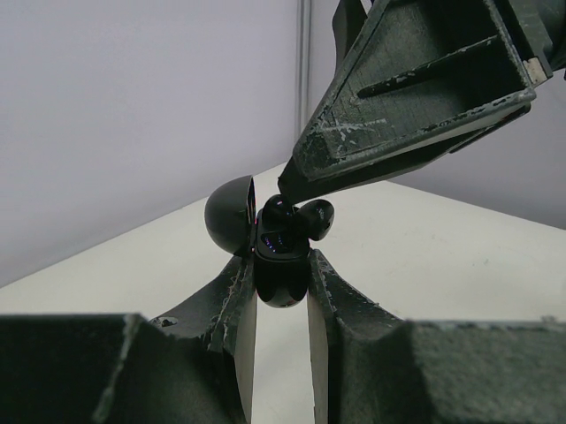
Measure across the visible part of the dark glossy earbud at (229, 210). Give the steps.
Physical span ≈ 2.8 cm
Endpoints: (229, 181), (229, 253)
Span in the image = 253 - 181 = 72 px
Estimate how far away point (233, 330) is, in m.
0.073
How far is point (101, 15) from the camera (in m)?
0.513
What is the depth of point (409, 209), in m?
0.706
